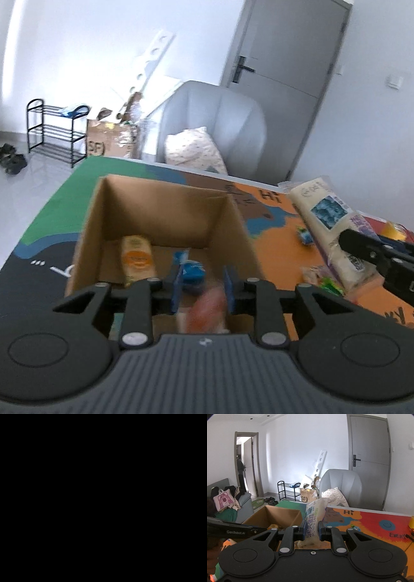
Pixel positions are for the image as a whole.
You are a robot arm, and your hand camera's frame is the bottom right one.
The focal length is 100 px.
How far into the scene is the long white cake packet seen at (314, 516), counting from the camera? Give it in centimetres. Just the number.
13.5

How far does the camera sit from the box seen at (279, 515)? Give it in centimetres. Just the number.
34.4

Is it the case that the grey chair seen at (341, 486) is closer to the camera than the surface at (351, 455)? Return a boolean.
True

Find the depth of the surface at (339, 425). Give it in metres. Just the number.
1.452

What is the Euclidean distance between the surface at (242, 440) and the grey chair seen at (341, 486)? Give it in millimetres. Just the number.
3516

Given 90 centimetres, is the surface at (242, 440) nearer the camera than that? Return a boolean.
False

